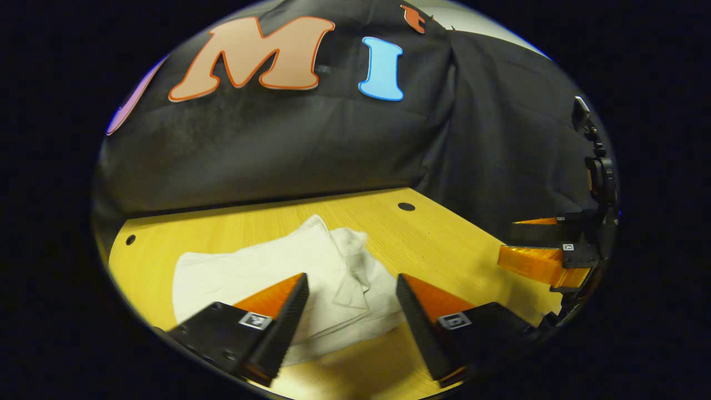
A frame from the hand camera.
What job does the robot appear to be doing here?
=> It seems to be handling a white cloth, perhaps to fold it or spread it out.
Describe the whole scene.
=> A gripper with black and orange fingers reaches over a yellowish wooden tabletop where a rumpled white cloth lies. Another orange and black gripper is visible at the right. Behind the table hangs dark fabric with colourful letters on it, including an M and an I.
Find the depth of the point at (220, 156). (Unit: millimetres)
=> 295
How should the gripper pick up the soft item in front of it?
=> Pinch a raised fold or edge gently between the fingers and lift slowly so it doesn't bunch up.
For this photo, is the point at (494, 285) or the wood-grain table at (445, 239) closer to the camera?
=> point at (494, 285)
